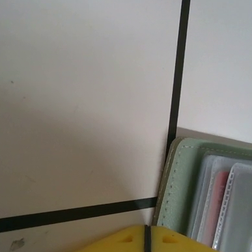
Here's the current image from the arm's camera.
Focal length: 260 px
Operator: Distance of the red credit card at pixel [219, 197] from the gripper fingertips? (Unit: m)
Robot: About 0.03 m
